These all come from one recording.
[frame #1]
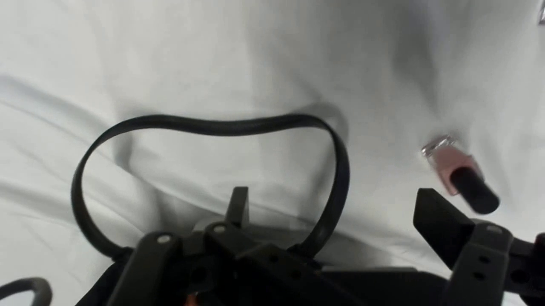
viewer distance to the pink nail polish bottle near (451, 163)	239 mm
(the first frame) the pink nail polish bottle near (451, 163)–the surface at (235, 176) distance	187 mm
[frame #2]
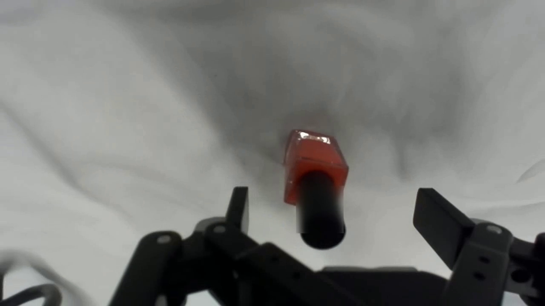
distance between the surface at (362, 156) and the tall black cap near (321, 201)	73 mm
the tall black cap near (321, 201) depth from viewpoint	126 mm
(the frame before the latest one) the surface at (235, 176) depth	307 mm
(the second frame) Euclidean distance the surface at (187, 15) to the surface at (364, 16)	91 mm
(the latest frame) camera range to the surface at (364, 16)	159 mm
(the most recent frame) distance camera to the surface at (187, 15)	162 mm
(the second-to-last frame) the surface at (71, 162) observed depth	320 mm
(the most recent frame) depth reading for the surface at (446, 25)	159 mm
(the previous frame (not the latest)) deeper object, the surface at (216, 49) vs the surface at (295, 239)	The surface at (295, 239)
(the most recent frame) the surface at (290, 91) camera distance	174 mm
